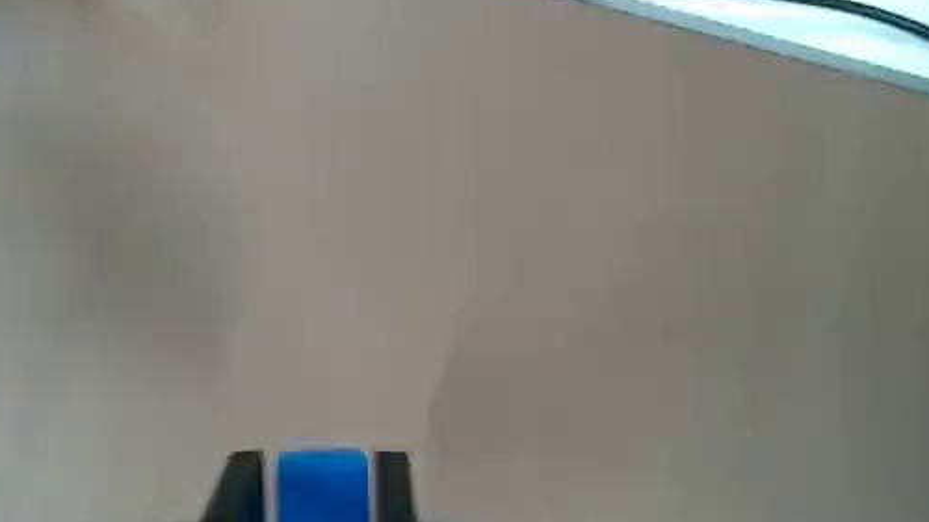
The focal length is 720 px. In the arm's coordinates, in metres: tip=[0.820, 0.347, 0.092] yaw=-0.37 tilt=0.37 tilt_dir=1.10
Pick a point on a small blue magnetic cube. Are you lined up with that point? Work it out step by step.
Small blue magnetic cube: at (320, 500)
Spot straight below the gripper: (323, 483)
Gap right in the image ≈ 0.000 m
Gap up in the image ≈ -0.002 m
Image right, in the arm's axes = (cos(yaw), sin(yaw)) = (cos(-0.37), sin(-0.37)) = (0.932, -0.362)
Image up, in the arm's axes = (-sin(yaw), cos(yaw)) = (0.362, 0.932)
Move = gap right * image right + gap up * image up = 0.000 * (0.932, -0.362) + (-0.002) * (0.362, 0.932) = (-0.001, -0.002) m
New position = tip + move = (0.820, 0.347) + (-0.001, -0.002) = (0.819, 0.345) m
Distance to move = sqrt((-0.001)^2 + (-0.002)^2) = 0.002 m
Lined up (within 0.02 m)? 0.002 < 0.02, so yes
